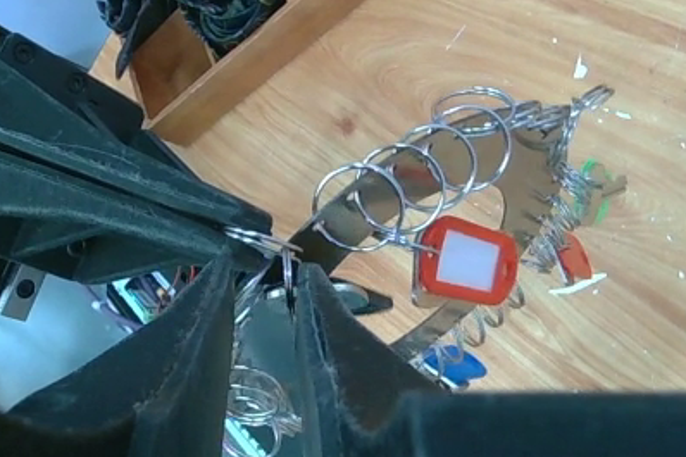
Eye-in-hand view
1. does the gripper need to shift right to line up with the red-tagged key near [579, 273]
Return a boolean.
true
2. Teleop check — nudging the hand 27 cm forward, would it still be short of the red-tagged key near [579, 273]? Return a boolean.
false
